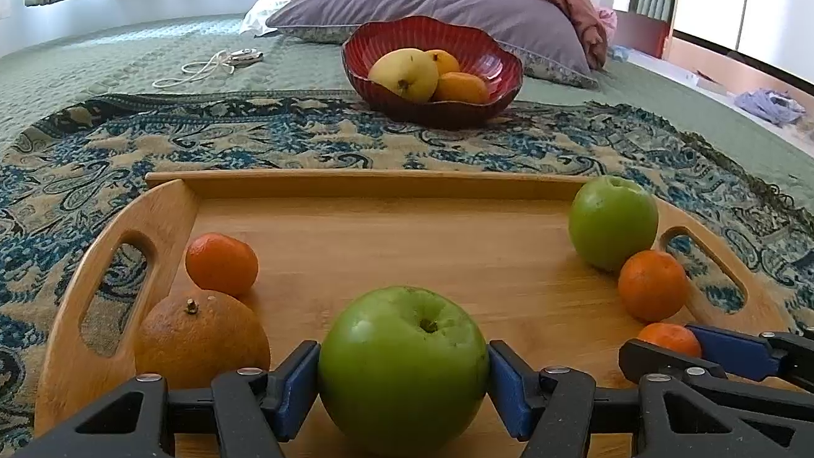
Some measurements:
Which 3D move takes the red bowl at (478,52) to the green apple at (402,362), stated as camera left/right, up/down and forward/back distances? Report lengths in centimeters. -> left: 9.5, down: 27.4, back: 44.6
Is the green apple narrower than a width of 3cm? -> No.
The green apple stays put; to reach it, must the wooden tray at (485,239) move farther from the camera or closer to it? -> closer
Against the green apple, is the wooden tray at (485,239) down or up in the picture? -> up
